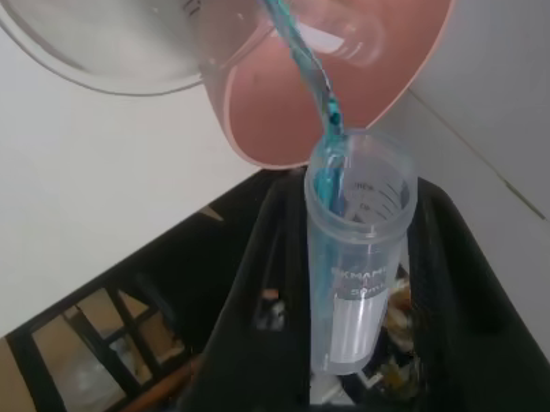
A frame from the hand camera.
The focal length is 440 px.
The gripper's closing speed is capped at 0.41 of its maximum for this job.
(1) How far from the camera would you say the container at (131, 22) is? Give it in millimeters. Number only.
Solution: 228
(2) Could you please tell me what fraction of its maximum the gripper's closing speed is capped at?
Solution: The closing speed is capped at 0.41 of its maximum.
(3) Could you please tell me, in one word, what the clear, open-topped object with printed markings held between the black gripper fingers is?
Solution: Tube
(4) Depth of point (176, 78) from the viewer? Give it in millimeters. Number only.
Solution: 272
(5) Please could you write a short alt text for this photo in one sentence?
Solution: Blue liquid streams down into a clear tube held by a black gripper, with a pink vessel behind it.
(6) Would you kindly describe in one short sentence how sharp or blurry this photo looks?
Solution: The photo looks somewhat soft and blurry, with little fine detail.
